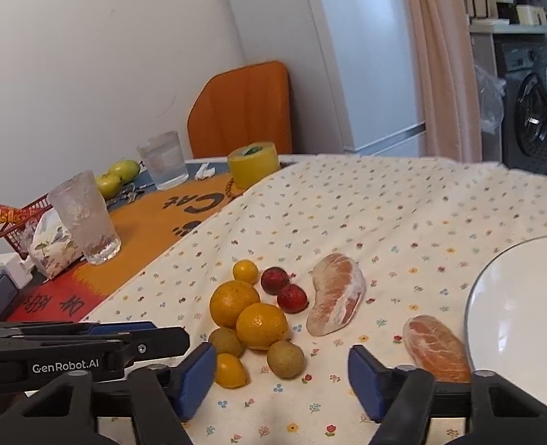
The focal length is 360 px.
Looking at this photo, is the spot at pixel [523, 341] farther from the camera than the spot at pixel [157, 40]? Answer yes or no.
=> No
Judging from the image, how far is the spot at pixel [523, 341] from the spot at pixel [422, 145]? A rough figure will do. Write numbers in words.
=> One hundred seven centimetres
How far from the camera would you say the spot at pixel [137, 237] is? A rough figure will do. Write numbers in words.
=> Fifty-three centimetres
What depth does the camera see the spot at pixel [129, 236] at? A rough figure will do. Write numbers in words.
=> Fifty-five centimetres
How far back from the lens is the spot at pixel [477, 282]? A rough figure will do. Write numbers in words.
=> Twenty-one centimetres
Would the spot at pixel [422, 145] be more than 60 centimetres from the camera in this shot? Answer yes or no.
=> Yes
